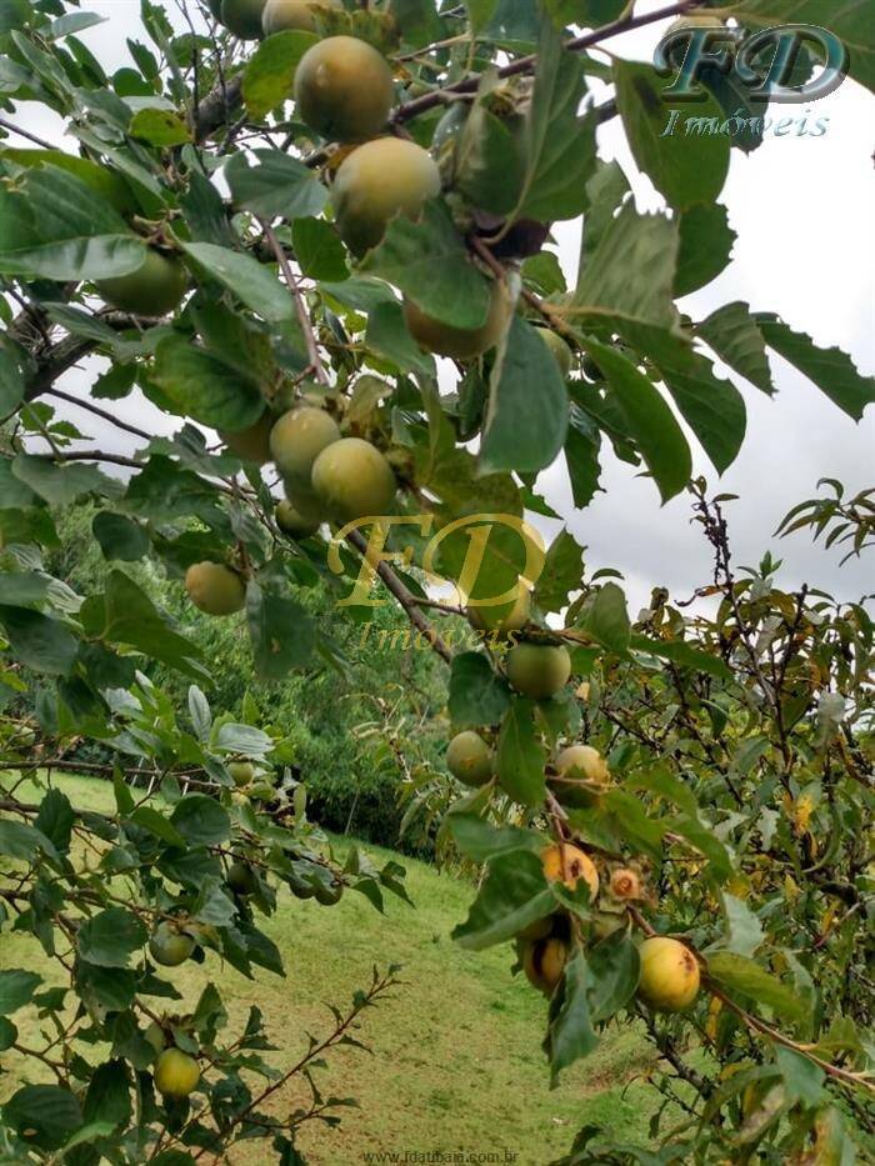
(1) Estimate how far from the lens the unripe green fruit at x=381, y=189 is. Give it in metres. Return JSON.
Solution: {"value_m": 0.696}
(2) How far from the tree leaf at x=521, y=408 is pixel x=289, y=179 (metres)? Return JSON.
Solution: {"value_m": 0.271}
(3) how far between the green leaf at x=558, y=135 and the unripe green fruit at x=381, y=189
Give it in metres. Return JSON.
Solution: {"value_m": 0.108}
(4) Which has more distance from the camera: the tree leaf at x=521, y=408 or pixel x=450, y=470? Return JSON.
Solution: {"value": "pixel x=450, y=470"}
(5) Compare pixel x=289, y=179 with pixel x=403, y=191: which one is closer to the camera? Return JSON.
Solution: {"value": "pixel x=403, y=191"}
(6) How much is the distance from pixel x=403, y=191 to pixel x=493, y=251 (metres)? Return JSON.
Solution: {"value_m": 0.056}
(7) What's the depth to pixel x=493, y=251 (metres)? Return JSON.
Solution: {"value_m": 0.702}
(8) In this picture, how far from the camera is the green leaf at x=558, y=135 (metres)? Return JSON.
Solution: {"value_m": 0.630}
